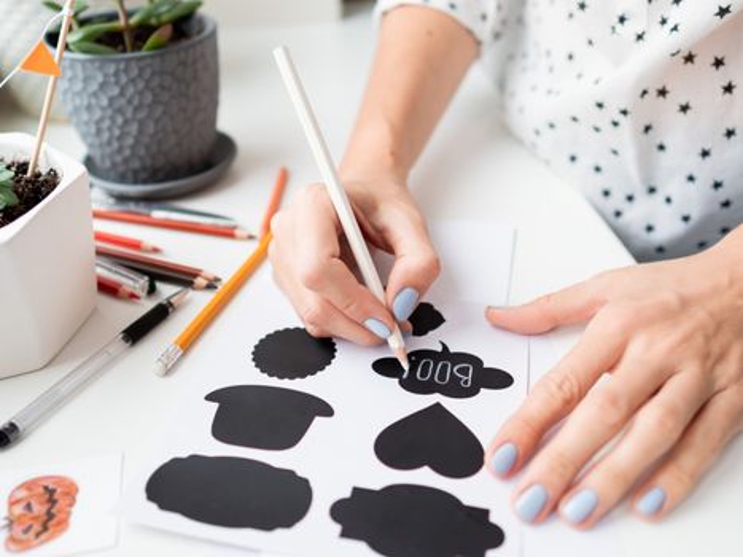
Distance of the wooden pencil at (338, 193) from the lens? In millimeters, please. 576 mm
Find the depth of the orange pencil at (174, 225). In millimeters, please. 674 mm
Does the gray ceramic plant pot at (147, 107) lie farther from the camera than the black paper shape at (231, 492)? Yes
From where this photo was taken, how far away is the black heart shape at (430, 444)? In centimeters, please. 51.8 cm
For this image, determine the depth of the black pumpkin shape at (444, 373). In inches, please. 22.0 in
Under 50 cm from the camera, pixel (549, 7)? No
